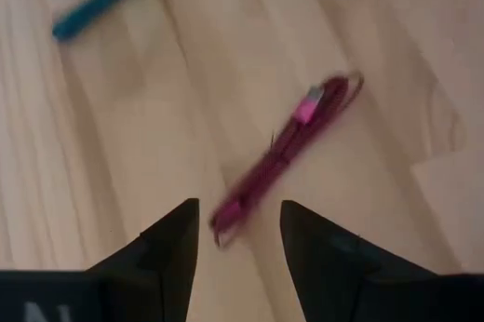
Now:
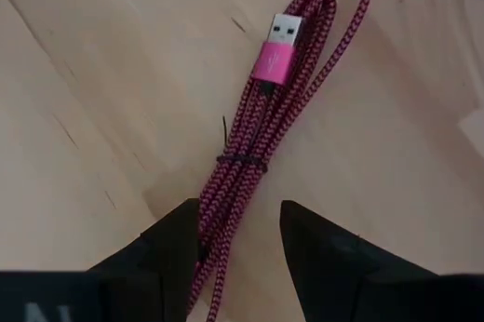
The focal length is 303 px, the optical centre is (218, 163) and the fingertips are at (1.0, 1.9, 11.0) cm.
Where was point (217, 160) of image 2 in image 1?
[262, 155]
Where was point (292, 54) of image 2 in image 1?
[315, 109]
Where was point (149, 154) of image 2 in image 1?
[229, 143]
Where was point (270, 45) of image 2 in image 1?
[306, 100]
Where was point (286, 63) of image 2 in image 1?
[311, 113]
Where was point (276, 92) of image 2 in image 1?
[303, 123]
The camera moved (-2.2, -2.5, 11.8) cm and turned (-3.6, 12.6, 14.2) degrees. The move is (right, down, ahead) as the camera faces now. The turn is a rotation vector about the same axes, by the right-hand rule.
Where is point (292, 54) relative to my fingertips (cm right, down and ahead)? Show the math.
Same point in image 1: (315, 109)
Lens distortion: small
With the camera's turn undone = (315, 109) rotated by (3.6, -12.6, -14.2) degrees = (229, 78)
Parallax in x = 229 - 292 = -63 px
Pixels from centre = 229 - 218 = 11 px
Depth = (focal length × move right - pixels from centre × move ahead) / parallax = (303 × (-2.2) - 11 × 11.8) / (-63) = (-666.6 - 129.8) / (-63) = -796.4 / (-63) = 12.6 cm
Right of the camera = (x - centre x) × depth / focal length = (292 - 218) × 12.6 / 303 = 3.1 cm
Down from the camera = (y - centre y) × depth / focal length = (54 - 163) × 12.6 / 303 = -4.5 cm
From the fingertips = (right, down, depth) - fingertips = (3.1, -4.5, 12.6) - (1.0, 1.9, 11.0) = (2.1, -6.4, 1.6) cm
Is that point where the fingertips would close? no
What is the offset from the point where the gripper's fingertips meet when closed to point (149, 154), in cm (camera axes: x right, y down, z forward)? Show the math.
Same point in image 1: (229, 143)
Lens distortion: small
With the camera's turn undone = (229, 143) rotated by (3.6, -12.6, -14.2) degrees = (154, 130)
Parallax in y = 130 - 154 = -24 px
Pixels from centre = 130 - 163 = -33 px
Depth = (focal length × move down - pixels from centre × move ahead) / parallax = (303 × (-2.5) - (-33) × 11.8) / (-24) = (-757.5 - (-389.4)) / (-24) = -368.1 / (-24) = 15.3 cm
Right of the camera = (x - centre x) × depth / focal length = (149 - 218) × 15.3 / 303 = -3.5 cm
Down from the camera = (y - centre y) × depth / focal length = (154 - 163) × 15.3 / 303 = -0.5 cm
From the fingertips = (right, down, depth) - fingertips = (-3.5, -0.5, 15.3) - (1.0, 1.9, 11.0) = (-4.5, -2.4, 4.3) cm
Is that point where the fingertips would close? no
